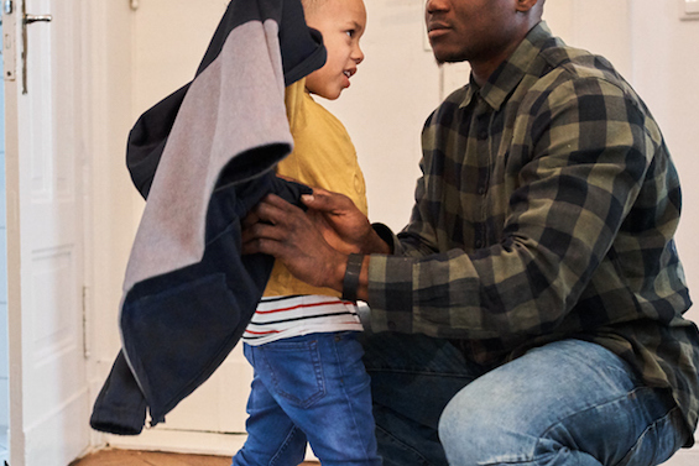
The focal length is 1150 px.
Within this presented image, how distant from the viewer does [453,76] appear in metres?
3.10

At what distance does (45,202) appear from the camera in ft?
9.04

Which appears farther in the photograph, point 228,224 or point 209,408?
point 209,408

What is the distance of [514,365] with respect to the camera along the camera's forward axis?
163 cm

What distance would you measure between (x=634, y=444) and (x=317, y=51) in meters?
0.70

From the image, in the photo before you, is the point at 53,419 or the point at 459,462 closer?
the point at 459,462

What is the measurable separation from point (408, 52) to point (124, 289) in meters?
1.79

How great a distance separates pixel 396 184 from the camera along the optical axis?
313 cm

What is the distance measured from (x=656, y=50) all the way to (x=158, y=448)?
1678 mm

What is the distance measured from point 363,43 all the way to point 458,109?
1.25 metres

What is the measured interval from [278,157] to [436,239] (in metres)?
0.50

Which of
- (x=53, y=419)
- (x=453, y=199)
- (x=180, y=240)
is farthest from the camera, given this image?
(x=53, y=419)

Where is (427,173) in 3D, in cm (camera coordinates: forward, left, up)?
(193, -13, 10)

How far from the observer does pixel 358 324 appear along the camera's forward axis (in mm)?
1693

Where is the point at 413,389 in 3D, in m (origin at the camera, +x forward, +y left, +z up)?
(1.81, -0.10, -0.24)

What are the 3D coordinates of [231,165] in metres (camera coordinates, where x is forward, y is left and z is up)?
(1.44, 0.15, 0.09)

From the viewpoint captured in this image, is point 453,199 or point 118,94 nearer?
point 453,199

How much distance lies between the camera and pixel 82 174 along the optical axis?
3064 mm

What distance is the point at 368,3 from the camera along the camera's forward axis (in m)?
3.10

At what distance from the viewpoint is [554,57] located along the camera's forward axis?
1748mm

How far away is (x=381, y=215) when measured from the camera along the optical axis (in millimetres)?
3159

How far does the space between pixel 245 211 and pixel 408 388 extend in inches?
17.9

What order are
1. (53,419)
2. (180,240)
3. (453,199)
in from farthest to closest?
(53,419)
(453,199)
(180,240)
